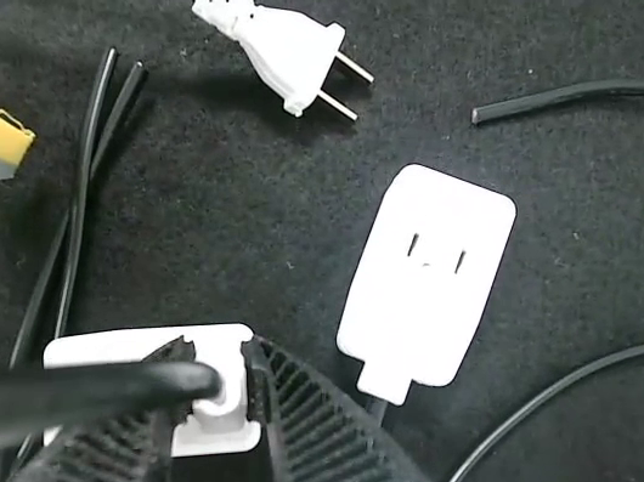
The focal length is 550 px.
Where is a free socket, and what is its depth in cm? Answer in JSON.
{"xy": [427, 284], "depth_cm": 13.0}
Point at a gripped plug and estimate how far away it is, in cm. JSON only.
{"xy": [221, 407], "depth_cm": 12.0}
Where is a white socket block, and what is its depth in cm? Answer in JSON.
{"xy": [99, 351], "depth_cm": 12.9}
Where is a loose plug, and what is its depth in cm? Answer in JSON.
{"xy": [281, 46], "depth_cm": 14.2}
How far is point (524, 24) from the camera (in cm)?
16.1
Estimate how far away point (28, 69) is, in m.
0.154
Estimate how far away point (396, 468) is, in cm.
9.1
